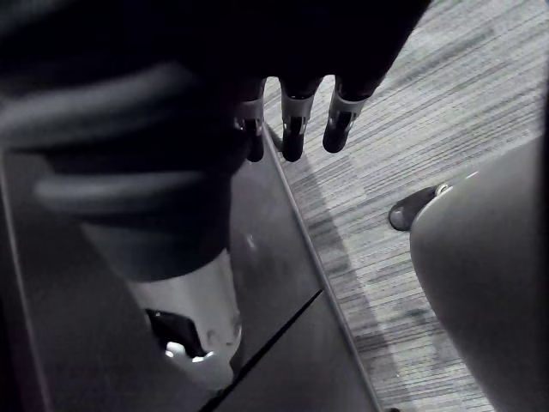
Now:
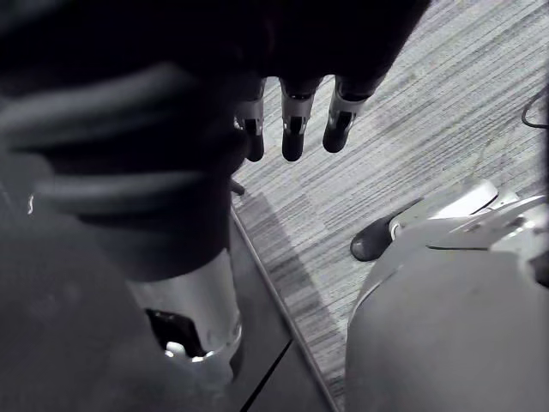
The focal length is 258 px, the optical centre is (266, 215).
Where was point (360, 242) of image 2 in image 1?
[400, 210]
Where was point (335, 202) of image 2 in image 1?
[379, 167]
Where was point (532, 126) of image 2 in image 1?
out of view
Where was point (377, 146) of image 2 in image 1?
[436, 109]
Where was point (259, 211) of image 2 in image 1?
[298, 170]
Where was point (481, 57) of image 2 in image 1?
out of view
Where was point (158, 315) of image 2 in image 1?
on the gripper
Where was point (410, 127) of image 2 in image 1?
[478, 90]
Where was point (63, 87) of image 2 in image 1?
on the gripper
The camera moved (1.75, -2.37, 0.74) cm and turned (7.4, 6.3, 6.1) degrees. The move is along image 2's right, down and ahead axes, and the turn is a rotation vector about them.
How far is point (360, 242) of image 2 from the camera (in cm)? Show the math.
Same point in image 1: (400, 210)
Lens distortion: small
Without the rotation = (400, 210) rotated by (-7.4, -6.3, -6.1) degrees = (367, 231)
Disparity in y = 231 - 242 = -11 px
Pixels from centre = 231 - 215 = 16 px
Depth = (focal length × move down - pixels from centre × move ahead) / disparity = (258 × (-2.37) - 16 × 0.74) / (-11) = (-611.46 - 11.84) / (-11) = -623.3 / (-11) = 56.7 cm
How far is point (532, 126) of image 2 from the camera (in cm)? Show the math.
Same point in image 1: out of view, so can't triangulate
Depth ≈ 50.0 cm
